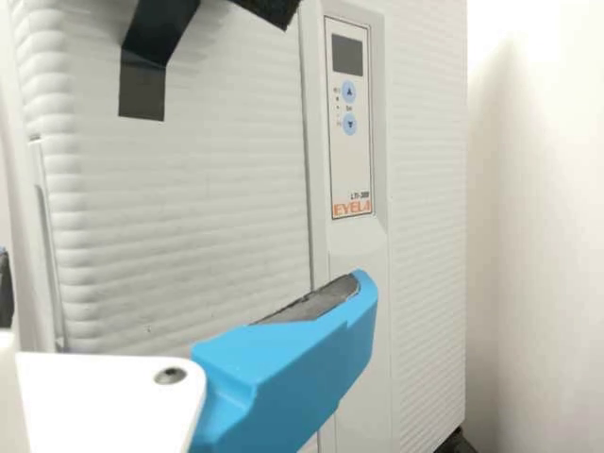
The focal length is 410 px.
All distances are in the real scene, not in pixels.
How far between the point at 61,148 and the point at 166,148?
0.037m

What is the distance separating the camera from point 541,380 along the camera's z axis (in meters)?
0.340

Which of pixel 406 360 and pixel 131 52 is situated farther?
pixel 406 360

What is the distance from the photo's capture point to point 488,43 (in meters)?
0.339

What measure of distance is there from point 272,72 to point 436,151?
14.3 centimetres

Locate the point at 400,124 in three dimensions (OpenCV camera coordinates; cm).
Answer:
(6.0, -6.5, 26.2)

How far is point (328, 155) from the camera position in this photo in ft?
0.744

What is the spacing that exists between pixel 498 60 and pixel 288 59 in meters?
0.216

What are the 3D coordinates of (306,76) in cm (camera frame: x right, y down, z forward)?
(0.0, -7.7, 21.2)

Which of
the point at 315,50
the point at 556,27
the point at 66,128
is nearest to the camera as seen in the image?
the point at 66,128

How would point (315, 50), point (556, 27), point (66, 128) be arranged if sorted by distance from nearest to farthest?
point (66, 128) → point (315, 50) → point (556, 27)

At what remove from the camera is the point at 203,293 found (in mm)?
184

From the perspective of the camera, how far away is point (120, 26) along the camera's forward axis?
0.155 meters

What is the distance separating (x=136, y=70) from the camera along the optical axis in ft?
0.525

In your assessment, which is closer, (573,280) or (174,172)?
(174,172)

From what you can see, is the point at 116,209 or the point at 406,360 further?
the point at 406,360

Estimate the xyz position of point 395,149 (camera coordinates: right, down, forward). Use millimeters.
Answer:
(57, -49, 262)

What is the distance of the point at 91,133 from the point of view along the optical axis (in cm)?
15.2

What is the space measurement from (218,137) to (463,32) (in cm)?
21.5

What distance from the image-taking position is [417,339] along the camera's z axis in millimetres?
297

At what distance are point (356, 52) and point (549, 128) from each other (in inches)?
6.95

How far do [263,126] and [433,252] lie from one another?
167mm

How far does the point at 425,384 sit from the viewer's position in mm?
309
